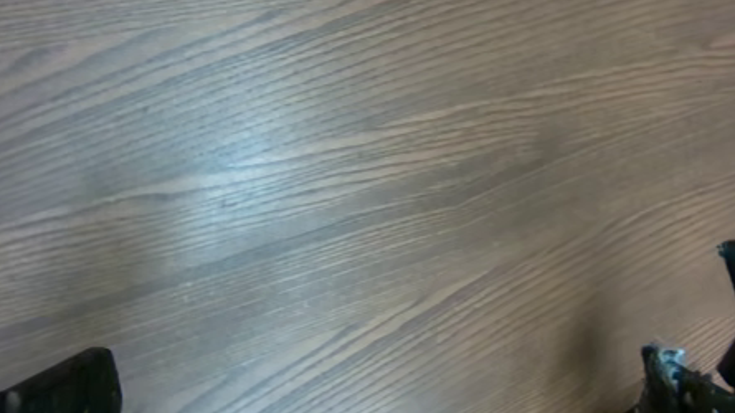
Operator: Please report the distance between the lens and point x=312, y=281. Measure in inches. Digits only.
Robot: 19
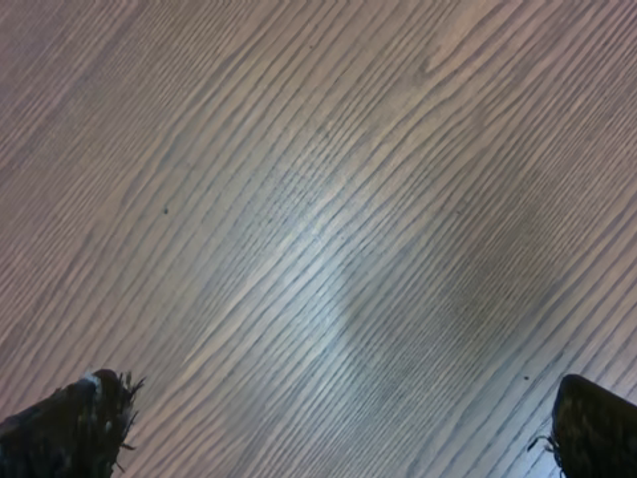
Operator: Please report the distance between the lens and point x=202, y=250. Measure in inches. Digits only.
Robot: 13
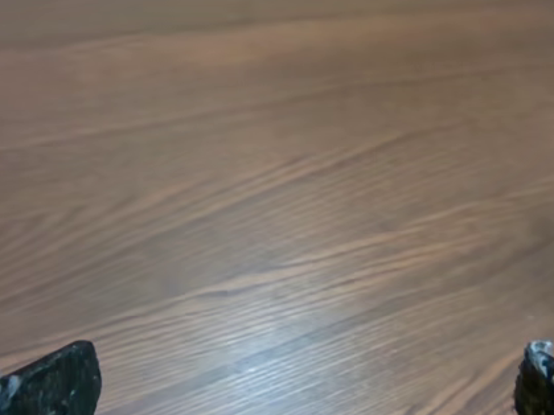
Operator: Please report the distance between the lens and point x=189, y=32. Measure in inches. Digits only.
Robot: 24
